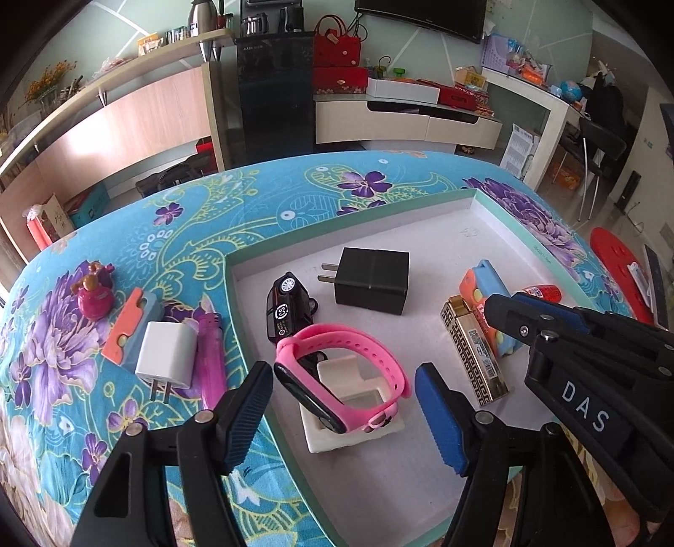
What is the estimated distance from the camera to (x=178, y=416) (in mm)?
140

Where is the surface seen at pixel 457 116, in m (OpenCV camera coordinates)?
(0.707, -1.105, 1.181)

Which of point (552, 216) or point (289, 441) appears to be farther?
point (552, 216)

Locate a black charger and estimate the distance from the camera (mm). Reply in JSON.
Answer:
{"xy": [373, 280], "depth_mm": 175}

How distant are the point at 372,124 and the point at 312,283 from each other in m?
1.26

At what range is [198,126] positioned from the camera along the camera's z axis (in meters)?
0.93

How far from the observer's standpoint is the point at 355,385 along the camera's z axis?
137mm

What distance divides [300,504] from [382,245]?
0.22 meters

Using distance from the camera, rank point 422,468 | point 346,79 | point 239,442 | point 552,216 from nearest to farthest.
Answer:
point 239,442, point 422,468, point 552,216, point 346,79

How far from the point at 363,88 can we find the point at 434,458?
1.55 meters

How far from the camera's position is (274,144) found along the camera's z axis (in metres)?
1.03

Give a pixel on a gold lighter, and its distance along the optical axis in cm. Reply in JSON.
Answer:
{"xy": [474, 351], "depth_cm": 15.2}

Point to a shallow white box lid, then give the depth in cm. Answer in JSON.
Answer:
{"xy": [472, 202], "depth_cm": 28.0}

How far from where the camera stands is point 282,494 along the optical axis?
0.12 meters

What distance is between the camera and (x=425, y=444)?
0.14m

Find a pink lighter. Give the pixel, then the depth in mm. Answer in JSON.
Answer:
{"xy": [211, 358], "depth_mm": 163}

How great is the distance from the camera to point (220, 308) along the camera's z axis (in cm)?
19.6

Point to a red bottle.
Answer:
[544, 293]

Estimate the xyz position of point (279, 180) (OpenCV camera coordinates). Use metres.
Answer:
(-0.078, -0.146, 0.293)

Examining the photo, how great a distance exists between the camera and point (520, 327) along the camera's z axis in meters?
0.10

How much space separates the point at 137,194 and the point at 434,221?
160.6 cm

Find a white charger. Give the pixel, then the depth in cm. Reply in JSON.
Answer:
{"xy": [167, 356], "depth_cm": 14.3}

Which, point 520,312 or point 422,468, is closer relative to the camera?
point 520,312
